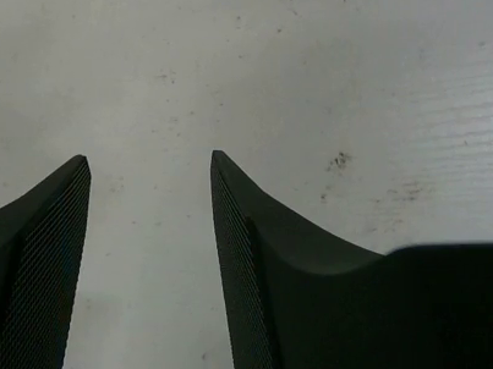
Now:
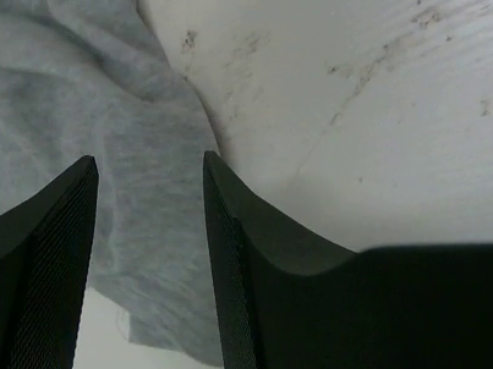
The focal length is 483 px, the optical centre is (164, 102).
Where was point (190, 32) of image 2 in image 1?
[343, 153]
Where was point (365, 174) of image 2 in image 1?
out of view
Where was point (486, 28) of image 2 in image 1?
out of view
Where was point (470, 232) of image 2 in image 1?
out of view
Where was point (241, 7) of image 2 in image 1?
[409, 152]
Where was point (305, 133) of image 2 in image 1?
hidden
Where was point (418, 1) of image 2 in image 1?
out of view
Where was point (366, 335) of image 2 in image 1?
on the gripper
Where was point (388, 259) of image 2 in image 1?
on the gripper
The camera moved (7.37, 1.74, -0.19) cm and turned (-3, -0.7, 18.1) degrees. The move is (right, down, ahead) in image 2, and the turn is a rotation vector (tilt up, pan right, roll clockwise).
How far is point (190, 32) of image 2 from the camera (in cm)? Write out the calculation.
Same point in image 1: (343, 153)
Lens distortion: small
Corrected for the turn = (343, 153) rotated by (3, 0.7, -18.1) degrees = (353, 69)
Shift in x = 353 - 190 = 163 px
Pixels from centre = 353 - 164 = 189 px
Depth = (focal length × move right - pixels from centre × move ahead) / shift = (483 × 7.37 - 189 × (-0.19)) / 163 = (3559.71 - (-35.91)) / 163 = 3595.62 / 163 = 22.1 cm
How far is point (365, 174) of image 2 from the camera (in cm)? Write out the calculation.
Same point in image 1: out of view, so can't triangulate
Estimated depth ≈ 17.2 cm
